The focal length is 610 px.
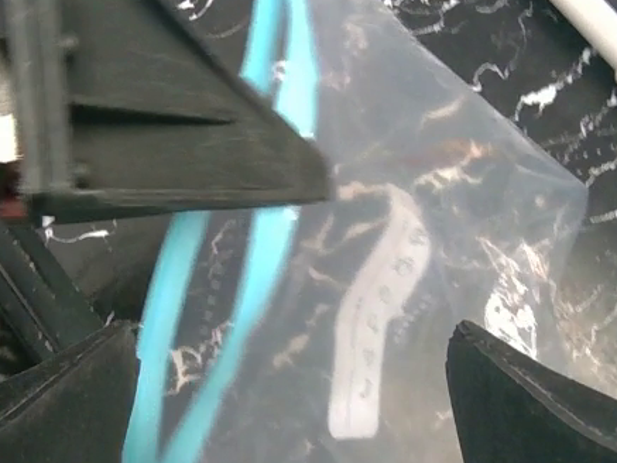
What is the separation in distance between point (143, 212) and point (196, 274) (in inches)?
9.70

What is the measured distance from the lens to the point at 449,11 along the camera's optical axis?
0.477 meters

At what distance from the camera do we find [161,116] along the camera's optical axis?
0.155 metres

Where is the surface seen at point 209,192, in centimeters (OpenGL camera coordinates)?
(-2.6, 1.0, -16.1)

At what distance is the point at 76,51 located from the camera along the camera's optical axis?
5.78 inches

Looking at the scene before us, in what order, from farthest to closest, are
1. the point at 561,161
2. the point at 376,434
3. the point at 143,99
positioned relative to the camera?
the point at 561,161
the point at 376,434
the point at 143,99

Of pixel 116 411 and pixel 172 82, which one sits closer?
pixel 116 411

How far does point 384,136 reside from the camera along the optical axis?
1.433 feet

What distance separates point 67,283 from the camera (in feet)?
1.298

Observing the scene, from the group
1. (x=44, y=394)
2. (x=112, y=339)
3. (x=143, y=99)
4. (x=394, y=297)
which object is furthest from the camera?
(x=394, y=297)

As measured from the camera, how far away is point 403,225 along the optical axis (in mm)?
415

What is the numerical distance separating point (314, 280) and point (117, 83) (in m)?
0.263

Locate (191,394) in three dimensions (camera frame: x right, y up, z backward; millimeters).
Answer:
(-73, -101, -374)

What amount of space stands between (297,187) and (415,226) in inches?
9.86

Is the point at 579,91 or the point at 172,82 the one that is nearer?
the point at 172,82

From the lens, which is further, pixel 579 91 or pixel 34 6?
pixel 579 91

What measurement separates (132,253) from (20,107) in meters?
0.283

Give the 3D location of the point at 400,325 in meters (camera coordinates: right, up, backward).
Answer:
(0.059, -0.061, -0.394)

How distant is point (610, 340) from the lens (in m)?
0.398

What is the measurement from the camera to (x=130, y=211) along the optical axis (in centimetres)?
15.3

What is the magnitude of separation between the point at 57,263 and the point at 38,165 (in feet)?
0.966

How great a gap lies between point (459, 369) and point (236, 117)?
0.287 ft

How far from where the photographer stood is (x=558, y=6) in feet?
1.540
